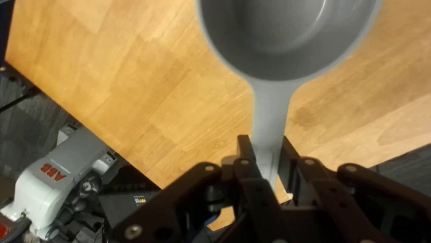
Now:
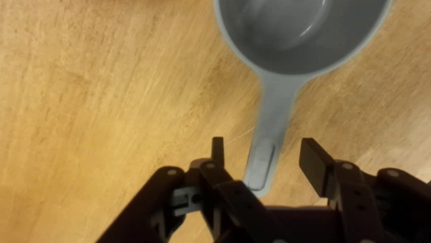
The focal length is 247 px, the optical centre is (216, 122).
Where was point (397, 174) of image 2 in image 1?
on the gripper
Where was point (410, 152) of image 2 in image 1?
out of view
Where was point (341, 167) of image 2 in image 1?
on the gripper
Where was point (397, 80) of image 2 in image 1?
out of view
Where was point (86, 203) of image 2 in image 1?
[216, 78]
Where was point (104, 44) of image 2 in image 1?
out of view
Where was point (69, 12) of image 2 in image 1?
out of view
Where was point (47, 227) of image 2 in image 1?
[184, 88]
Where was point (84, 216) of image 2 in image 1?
[210, 86]
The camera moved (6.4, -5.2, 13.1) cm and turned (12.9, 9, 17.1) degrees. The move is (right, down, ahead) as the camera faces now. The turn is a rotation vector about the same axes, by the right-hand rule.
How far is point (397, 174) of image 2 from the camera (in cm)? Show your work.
Match in image 1: it moves with the camera, so can't triangulate
Depth by eye ≈ 11.5 cm
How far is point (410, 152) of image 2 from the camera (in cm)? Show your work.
Match in image 1: out of view, so can't triangulate
Depth by eye ≈ 21.3 cm
